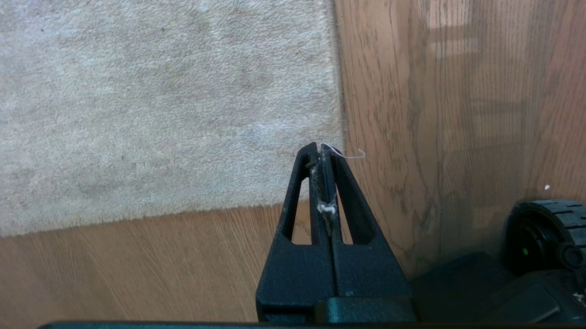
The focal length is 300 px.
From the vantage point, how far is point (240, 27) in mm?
381

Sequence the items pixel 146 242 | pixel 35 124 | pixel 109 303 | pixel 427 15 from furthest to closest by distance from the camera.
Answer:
pixel 109 303 > pixel 146 242 > pixel 35 124 > pixel 427 15

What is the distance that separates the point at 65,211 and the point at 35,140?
0.130 m

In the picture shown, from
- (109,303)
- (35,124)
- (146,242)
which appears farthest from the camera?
(109,303)

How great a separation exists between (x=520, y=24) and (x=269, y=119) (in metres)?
0.345

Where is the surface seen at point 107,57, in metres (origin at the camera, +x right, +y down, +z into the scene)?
(-0.255, -0.153, 0.404)

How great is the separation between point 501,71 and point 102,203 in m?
0.642

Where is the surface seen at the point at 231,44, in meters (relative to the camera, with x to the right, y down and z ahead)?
(-0.082, -0.165, 0.390)

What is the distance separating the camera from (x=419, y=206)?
488mm

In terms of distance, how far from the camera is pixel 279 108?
0.420 metres

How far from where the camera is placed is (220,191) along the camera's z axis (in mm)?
474

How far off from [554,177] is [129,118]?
0.651 meters

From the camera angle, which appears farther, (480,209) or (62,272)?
(62,272)

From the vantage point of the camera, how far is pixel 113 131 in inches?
17.61

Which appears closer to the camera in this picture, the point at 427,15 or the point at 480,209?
the point at 427,15

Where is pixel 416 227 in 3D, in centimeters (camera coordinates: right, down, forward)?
(20.8, 9.8, 50.4)

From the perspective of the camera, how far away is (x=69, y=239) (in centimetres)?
54.7

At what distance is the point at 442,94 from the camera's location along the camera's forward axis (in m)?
0.415

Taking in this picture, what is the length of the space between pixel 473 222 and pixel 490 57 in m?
0.261

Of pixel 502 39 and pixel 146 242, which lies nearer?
pixel 502 39

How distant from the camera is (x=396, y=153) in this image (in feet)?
1.489

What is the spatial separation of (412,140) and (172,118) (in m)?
0.355

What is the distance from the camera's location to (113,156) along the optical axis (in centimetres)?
46.4
